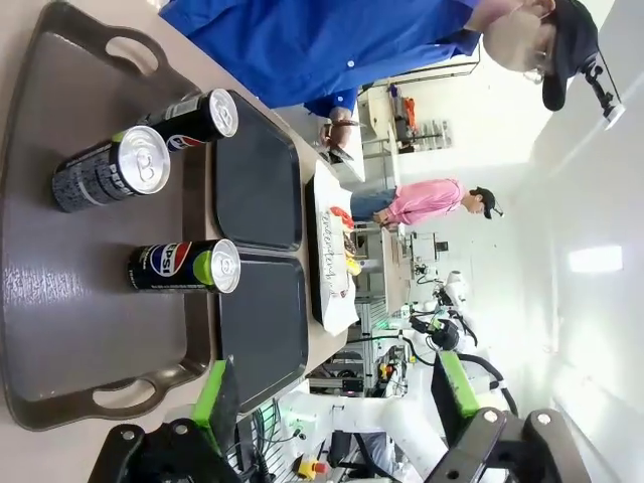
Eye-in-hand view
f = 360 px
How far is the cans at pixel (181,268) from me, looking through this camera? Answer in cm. 32.0 cm
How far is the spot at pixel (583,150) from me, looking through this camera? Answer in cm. 232.8 cm
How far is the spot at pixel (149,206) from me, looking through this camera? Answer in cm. 38.7 cm
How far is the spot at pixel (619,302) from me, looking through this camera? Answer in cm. 194.4 cm
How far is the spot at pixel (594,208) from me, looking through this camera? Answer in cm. 227.0 cm
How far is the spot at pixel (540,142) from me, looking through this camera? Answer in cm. 310.2 cm
